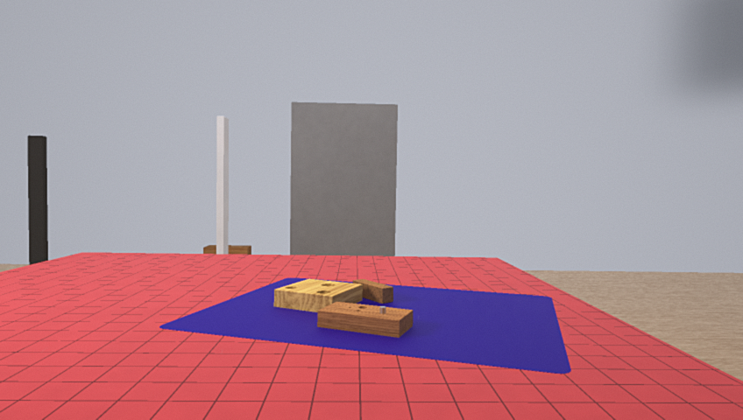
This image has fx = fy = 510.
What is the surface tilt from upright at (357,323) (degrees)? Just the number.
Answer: 0
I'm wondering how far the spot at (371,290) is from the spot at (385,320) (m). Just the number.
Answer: 0.20
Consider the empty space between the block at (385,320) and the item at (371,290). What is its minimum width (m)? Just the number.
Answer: 0.11
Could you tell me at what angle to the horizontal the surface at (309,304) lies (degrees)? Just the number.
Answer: 90
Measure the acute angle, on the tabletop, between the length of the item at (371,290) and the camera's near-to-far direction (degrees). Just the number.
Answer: 37
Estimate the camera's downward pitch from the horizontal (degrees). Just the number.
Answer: 3
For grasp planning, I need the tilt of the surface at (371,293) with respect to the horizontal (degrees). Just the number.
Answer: 90
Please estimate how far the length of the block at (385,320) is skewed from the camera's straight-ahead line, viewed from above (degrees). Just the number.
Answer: 68
